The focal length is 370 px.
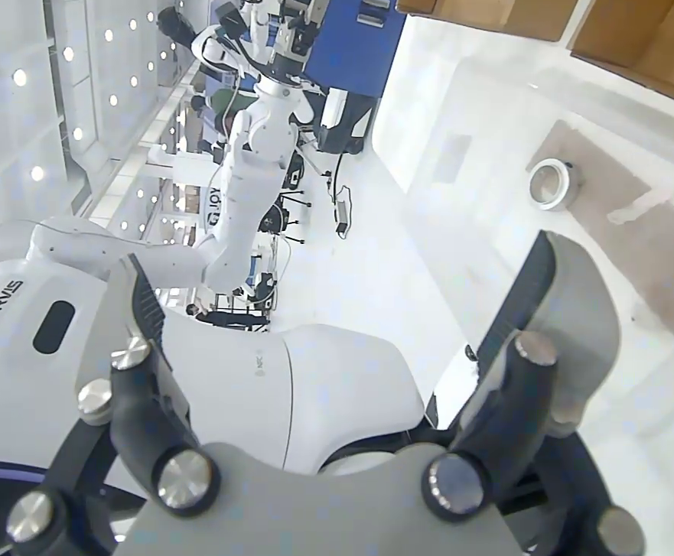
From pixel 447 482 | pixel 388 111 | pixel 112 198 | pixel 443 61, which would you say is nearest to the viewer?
pixel 447 482

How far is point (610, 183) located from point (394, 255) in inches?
70.71

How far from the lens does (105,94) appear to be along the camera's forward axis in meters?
5.269

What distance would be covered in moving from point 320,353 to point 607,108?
0.414m

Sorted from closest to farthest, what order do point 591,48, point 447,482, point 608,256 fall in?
point 447,482 < point 591,48 < point 608,256

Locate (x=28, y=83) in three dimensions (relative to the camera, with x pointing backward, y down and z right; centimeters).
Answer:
(-389.8, -238.6, -381.5)

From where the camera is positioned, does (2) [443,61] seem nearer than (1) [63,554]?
No

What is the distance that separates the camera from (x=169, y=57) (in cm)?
584.3

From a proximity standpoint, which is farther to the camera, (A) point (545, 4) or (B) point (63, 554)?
(A) point (545, 4)

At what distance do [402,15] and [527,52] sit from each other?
1.129 metres

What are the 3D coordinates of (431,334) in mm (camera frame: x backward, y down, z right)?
(-1716, 242, 445)

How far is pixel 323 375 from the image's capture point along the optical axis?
49.6cm

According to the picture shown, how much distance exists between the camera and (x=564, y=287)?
0.085m

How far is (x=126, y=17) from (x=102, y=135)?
2.033m

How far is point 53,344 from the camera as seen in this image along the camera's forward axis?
349 millimetres

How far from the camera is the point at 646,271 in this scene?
0.926ft

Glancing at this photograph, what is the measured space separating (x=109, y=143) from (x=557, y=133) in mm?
6929

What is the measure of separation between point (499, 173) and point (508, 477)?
0.421 m

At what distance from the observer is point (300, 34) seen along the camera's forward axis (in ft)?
1.596

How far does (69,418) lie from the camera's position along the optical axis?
32.0 cm

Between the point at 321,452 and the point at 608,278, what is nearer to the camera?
the point at 608,278

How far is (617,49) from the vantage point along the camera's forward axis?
0.261 metres

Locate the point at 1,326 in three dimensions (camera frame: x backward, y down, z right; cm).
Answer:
(-31.7, 4.7, -30.9)
